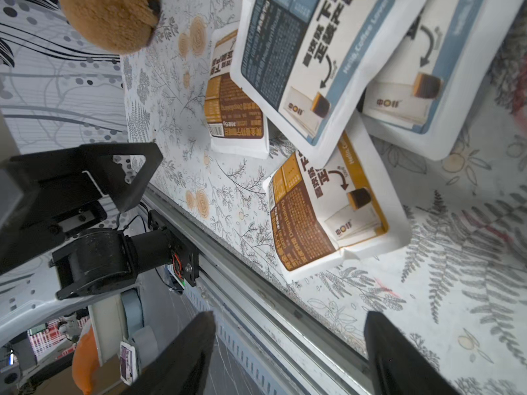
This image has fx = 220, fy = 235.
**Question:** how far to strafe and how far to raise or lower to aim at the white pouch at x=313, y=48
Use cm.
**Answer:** 1.3 centimetres to the right and 10.3 centimetres up

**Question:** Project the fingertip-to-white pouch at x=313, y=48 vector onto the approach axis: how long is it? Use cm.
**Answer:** Roughly 9.4 centimetres

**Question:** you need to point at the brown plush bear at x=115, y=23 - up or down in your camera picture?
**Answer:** Up

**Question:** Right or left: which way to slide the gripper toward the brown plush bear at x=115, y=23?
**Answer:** Left

